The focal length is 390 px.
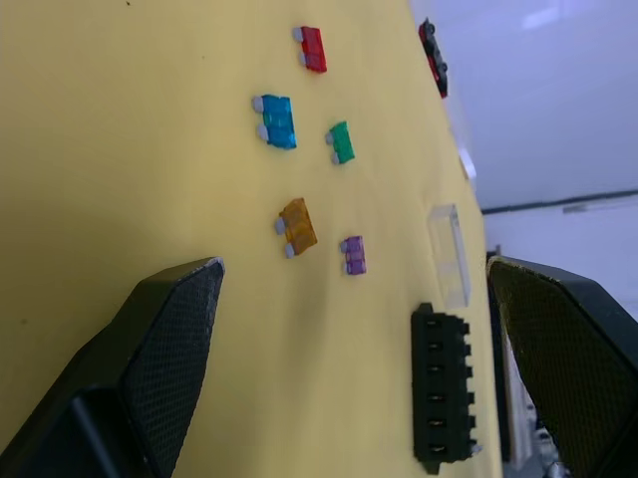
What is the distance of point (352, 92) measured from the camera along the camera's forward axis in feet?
0.729

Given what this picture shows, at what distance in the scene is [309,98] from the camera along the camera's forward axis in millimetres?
174

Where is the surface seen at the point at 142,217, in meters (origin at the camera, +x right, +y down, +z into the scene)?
(-0.039, -0.003, 0.089)

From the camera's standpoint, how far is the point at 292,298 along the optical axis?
141 mm

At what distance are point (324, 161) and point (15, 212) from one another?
0.128m

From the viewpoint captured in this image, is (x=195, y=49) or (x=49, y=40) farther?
(x=195, y=49)

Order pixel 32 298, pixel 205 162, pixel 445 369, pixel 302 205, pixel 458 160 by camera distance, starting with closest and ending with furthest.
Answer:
pixel 32 298, pixel 205 162, pixel 302 205, pixel 445 369, pixel 458 160

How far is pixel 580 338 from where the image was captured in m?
0.063

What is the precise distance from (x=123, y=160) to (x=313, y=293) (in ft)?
0.291

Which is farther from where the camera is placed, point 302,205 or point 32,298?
point 302,205

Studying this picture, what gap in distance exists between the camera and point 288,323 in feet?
0.448

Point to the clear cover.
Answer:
(449,253)

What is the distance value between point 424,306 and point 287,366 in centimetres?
18.5

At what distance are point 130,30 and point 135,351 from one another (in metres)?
0.077

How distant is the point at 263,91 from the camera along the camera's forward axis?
0.142 m

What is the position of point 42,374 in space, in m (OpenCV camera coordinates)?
(-0.047, 0.025, 0.066)

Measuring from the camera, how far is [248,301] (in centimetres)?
11.9

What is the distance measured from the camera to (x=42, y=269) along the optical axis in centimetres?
7.0
